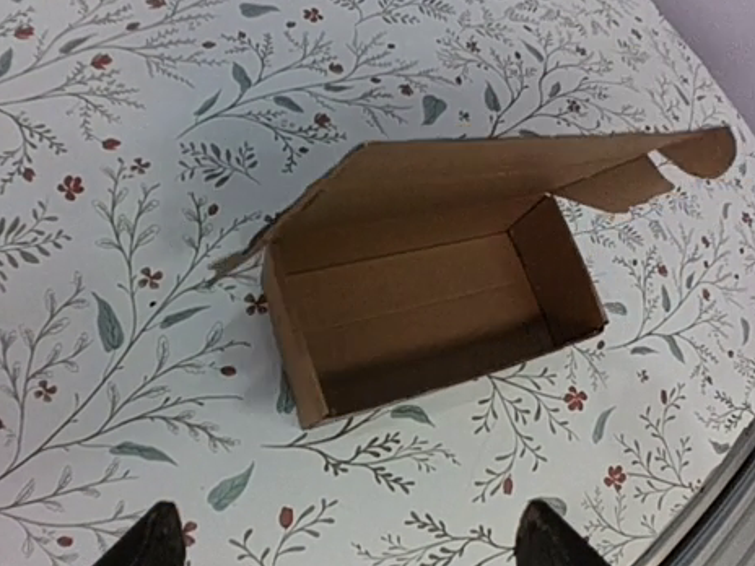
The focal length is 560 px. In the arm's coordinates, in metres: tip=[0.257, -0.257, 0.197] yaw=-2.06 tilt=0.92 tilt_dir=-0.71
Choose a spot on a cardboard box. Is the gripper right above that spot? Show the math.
Cardboard box: pixel (425, 269)
Going straight down, the gripper lands at: (247, 510)
Gap right in the picture ≈ 0.100 m
Gap up in the picture ≈ 0.145 m
Picture right, in the arm's axes = (cos(yaw), sin(yaw)) = (cos(-2.06), sin(-2.06)) = (-0.470, -0.883)
Picture up, in the arm's axes = (-sin(yaw), cos(yaw)) = (0.883, -0.470)
Move = gap right · picture right + gap up · picture up = 0.100 · (-0.470, -0.883) + 0.145 · (0.883, -0.470) = (0.081, -0.156) m
New position = tip + move = (0.257, -0.257) + (0.081, -0.156) = (0.338, -0.413) m
Length of the move = √(0.081² + (-0.156)²) = 0.176 m
Lined up (within 0.02 m)? 0.176 ≥ 0.02, so no
